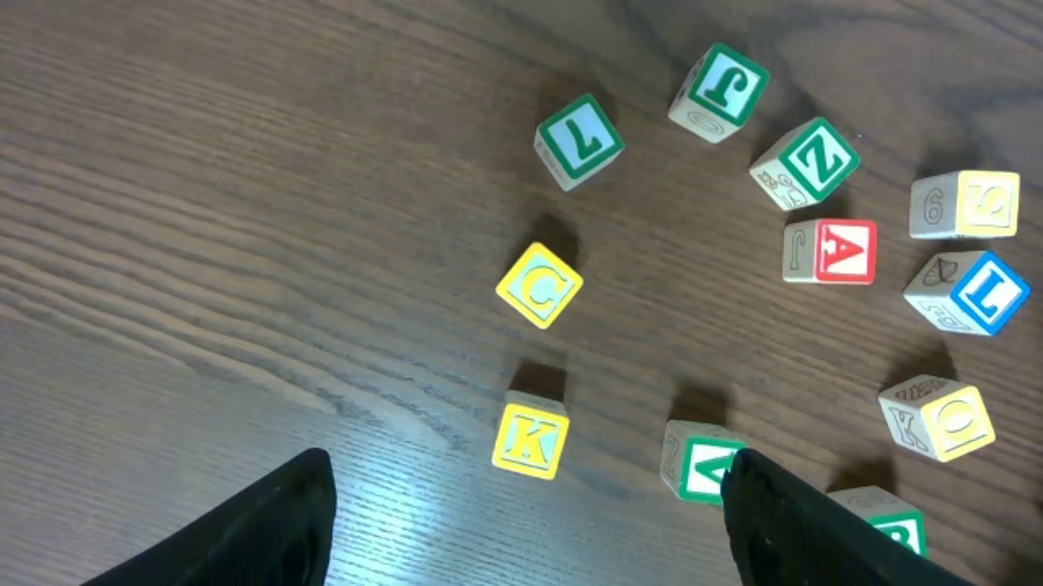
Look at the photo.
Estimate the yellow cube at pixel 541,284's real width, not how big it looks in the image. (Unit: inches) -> 1
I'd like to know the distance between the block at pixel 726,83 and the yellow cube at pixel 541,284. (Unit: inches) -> 5
